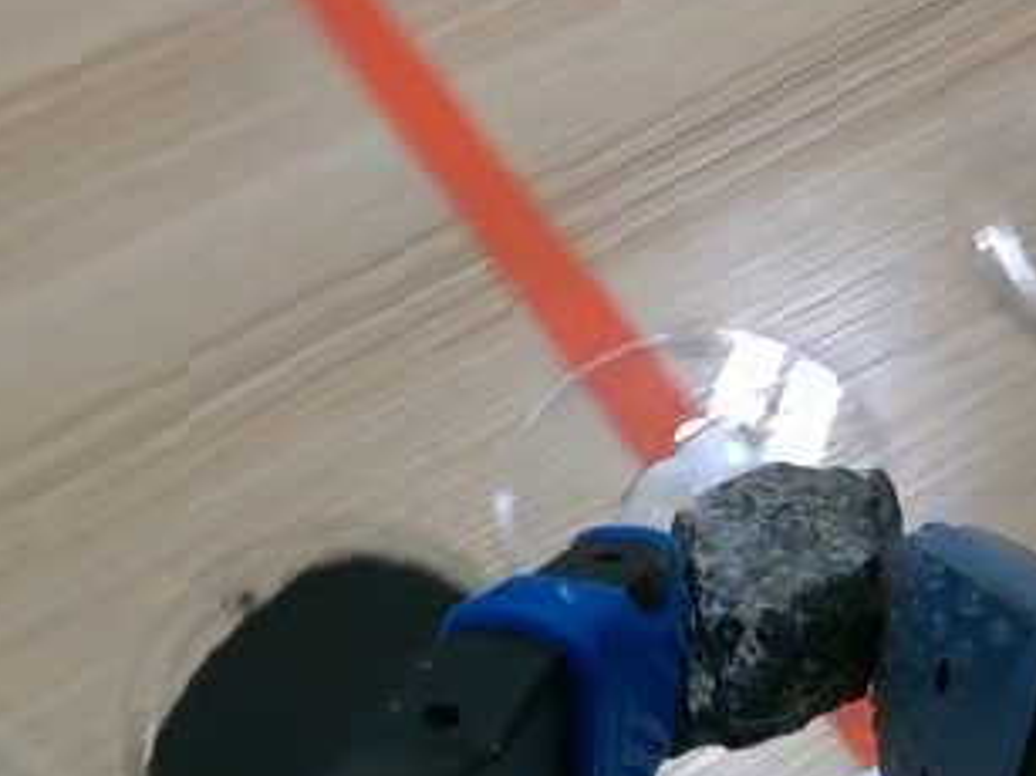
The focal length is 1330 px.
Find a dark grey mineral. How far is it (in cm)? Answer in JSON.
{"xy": [791, 548], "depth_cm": 15.1}
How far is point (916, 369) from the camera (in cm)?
32.4
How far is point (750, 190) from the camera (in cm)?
35.3
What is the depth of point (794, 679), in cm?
14.9
